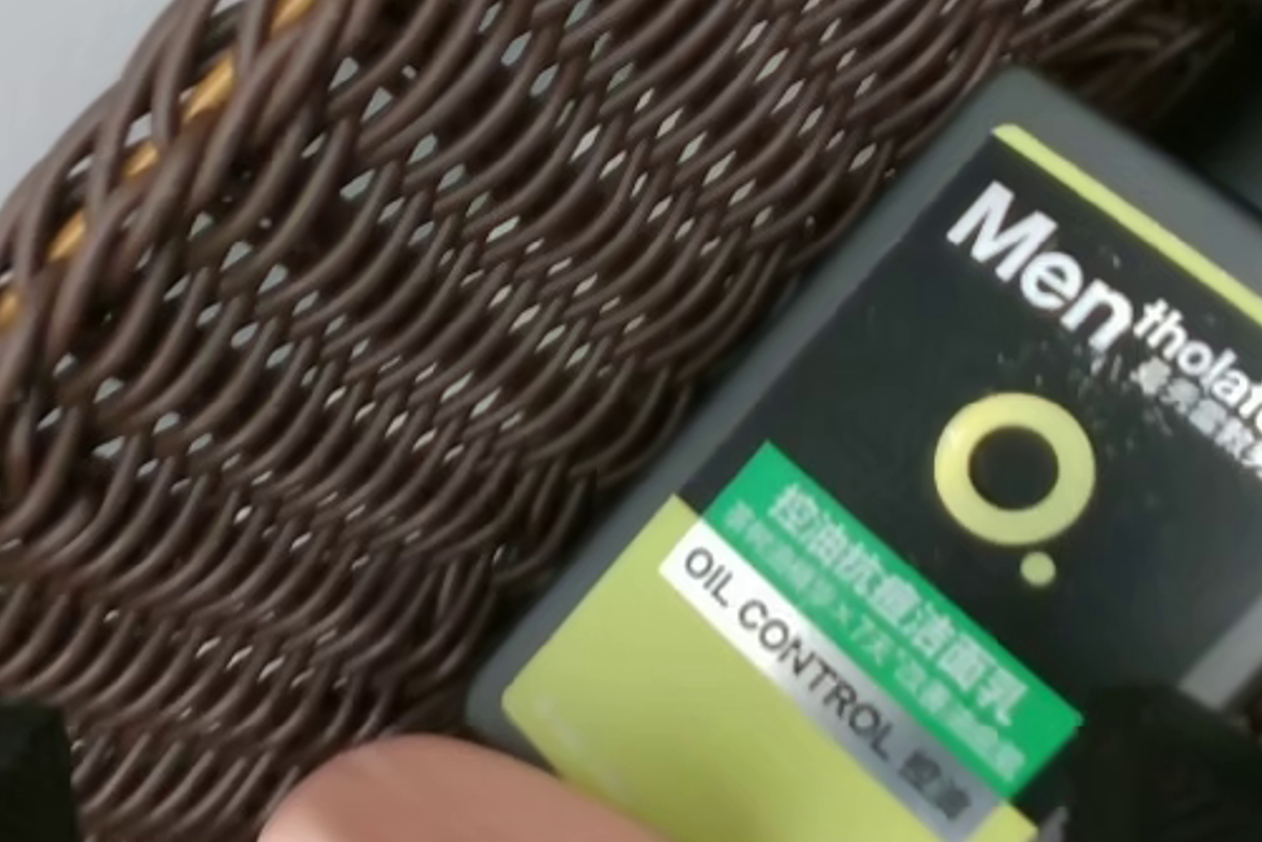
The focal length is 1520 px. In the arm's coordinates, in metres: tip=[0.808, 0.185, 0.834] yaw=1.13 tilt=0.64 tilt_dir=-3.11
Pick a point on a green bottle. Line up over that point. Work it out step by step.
Green bottle: at (892, 593)
Spot straight below the gripper: (696, 710)
Gap right in the image ≈ 0.022 m
Gap up in the image ≈ 0.012 m
Image right, in the arm's axes = (cos(yaw), sin(yaw)) = (cos(1.13), sin(1.13)) = (0.427, 0.904)
Image up, in the arm's axes = (-sin(yaw), cos(yaw)) = (-0.904, 0.427)
Move = gap right * image right + gap up * image up = 0.022 * (0.427, 0.904) + 0.012 * (-0.904, 0.427) = (-0.001, 0.025) m
Goal = tip + move = (0.808, 0.185) + (-0.001, 0.025) = (0.807, 0.210) m
Length of the move = sqrt((-0.001)^2 + 0.025^2) = 0.025 m
Lined up already (within 0.02 m)? 0.025 >= 0.02, so no
